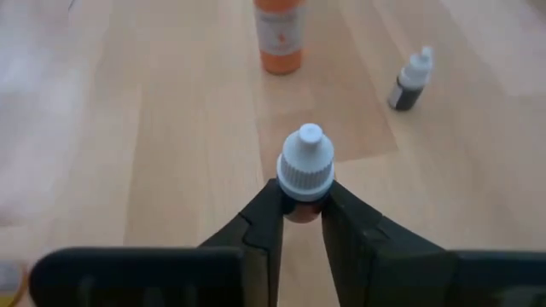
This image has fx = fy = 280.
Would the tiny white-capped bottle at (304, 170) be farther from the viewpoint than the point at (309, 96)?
no
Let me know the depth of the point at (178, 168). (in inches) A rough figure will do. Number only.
8
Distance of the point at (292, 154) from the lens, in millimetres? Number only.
78
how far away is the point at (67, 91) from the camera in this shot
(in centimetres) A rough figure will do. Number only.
24
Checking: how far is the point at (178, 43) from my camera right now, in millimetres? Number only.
265
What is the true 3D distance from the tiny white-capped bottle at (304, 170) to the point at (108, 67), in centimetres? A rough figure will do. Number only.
26
